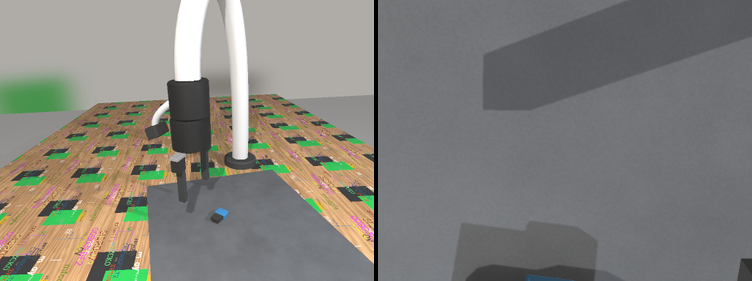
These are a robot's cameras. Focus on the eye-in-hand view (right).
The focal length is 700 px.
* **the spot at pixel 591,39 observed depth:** 17 cm
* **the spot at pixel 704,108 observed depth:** 18 cm
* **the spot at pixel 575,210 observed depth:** 19 cm
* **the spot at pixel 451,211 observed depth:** 18 cm
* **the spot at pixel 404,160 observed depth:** 18 cm
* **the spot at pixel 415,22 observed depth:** 16 cm
